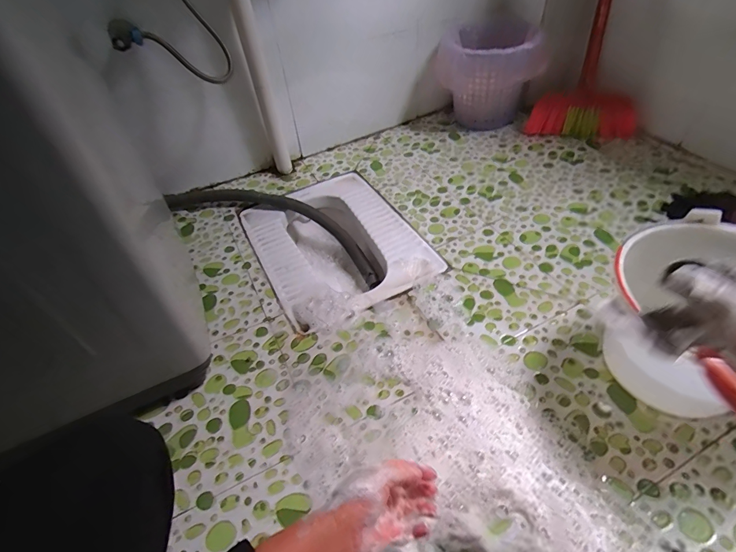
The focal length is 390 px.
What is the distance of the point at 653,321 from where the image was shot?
41.6 centimetres

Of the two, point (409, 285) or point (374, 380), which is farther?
point (409, 285)

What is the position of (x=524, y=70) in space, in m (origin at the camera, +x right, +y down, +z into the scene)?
(0.470, -0.618, 1.163)

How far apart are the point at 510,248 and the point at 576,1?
0.859 m

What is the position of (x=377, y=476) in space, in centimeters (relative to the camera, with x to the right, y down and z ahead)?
(1.0, 19.9, 38.4)

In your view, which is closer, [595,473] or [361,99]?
[595,473]

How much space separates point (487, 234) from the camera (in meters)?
0.965

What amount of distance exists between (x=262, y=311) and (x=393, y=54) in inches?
38.00

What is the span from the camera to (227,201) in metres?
1.127

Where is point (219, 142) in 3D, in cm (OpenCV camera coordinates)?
(-46.6, -42.1, 121.5)

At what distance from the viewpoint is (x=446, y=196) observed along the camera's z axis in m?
1.089

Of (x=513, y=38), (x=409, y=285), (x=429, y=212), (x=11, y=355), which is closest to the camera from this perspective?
(x=11, y=355)

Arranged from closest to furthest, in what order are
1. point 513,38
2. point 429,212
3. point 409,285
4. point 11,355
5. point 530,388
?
point 11,355
point 530,388
point 409,285
point 429,212
point 513,38

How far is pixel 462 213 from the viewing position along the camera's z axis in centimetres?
103.2

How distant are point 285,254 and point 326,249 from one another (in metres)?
0.181

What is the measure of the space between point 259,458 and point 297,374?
15.9cm

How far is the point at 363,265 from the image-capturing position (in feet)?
3.352

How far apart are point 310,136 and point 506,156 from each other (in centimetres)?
62.6

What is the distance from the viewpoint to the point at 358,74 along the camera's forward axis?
126.1 centimetres

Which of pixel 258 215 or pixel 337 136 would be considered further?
pixel 337 136

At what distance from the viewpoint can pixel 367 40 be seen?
122.7 centimetres

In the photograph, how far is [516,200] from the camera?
104.3cm

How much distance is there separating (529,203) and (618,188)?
24.1 cm
